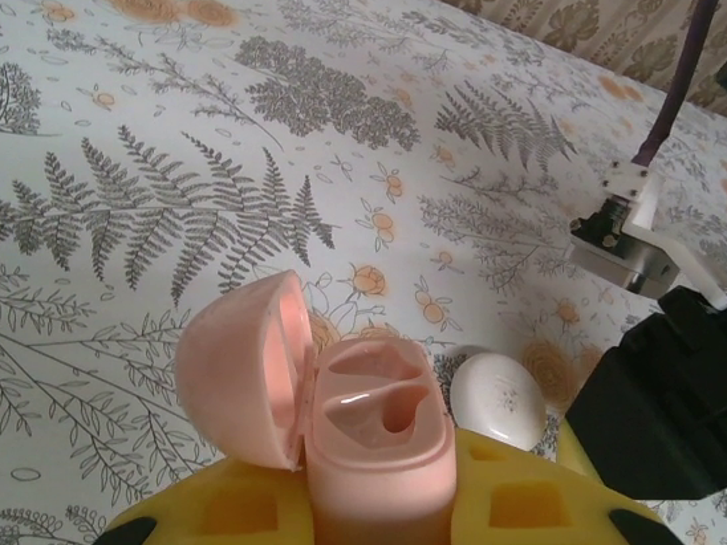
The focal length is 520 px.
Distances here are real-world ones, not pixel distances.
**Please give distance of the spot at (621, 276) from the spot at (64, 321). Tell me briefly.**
About 0.234 m apart.

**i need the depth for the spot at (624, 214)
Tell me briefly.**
The camera is 0.224 m from the spot at (624, 214).

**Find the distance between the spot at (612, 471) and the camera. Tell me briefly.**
It's roughly 0.202 m from the lens.

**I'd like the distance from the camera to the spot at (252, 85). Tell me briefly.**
The spot at (252, 85) sits about 0.314 m away.

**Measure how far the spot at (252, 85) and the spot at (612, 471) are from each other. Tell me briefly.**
The distance is about 0.278 m.

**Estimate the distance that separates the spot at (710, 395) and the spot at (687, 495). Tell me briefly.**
It's about 0.038 m.

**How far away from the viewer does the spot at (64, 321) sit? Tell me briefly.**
It's roughly 0.195 m from the lens.

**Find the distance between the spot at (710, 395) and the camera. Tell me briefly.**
Approximately 0.169 m.

